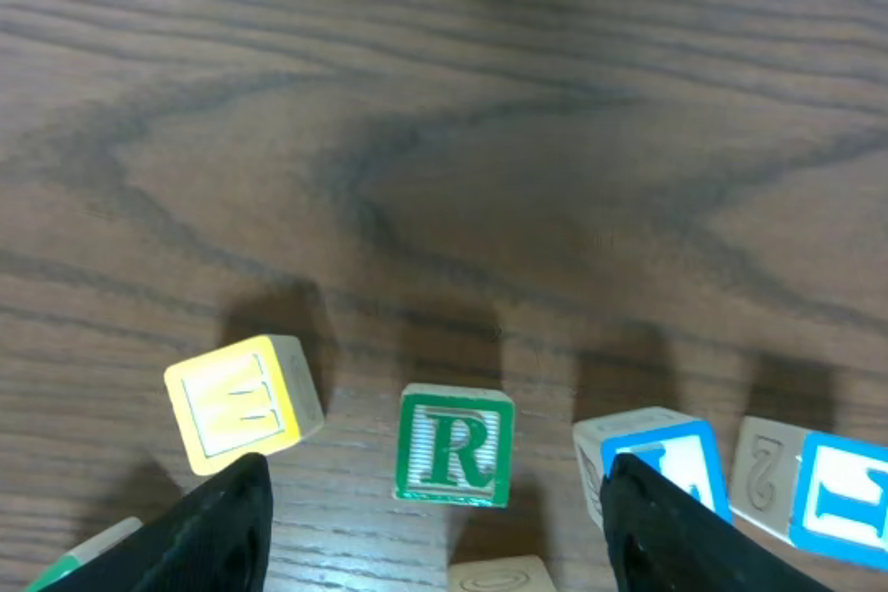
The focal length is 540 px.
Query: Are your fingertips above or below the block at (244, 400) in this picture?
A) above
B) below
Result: B
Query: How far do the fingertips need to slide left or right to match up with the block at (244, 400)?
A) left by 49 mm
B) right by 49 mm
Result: A
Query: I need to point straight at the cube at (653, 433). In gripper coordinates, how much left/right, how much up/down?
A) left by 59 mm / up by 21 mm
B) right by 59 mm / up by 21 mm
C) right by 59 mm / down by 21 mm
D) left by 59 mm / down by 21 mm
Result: C
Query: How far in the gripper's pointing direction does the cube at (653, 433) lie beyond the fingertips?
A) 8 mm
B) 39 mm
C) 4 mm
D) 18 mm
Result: B
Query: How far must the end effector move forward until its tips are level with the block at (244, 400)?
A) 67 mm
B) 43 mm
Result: B
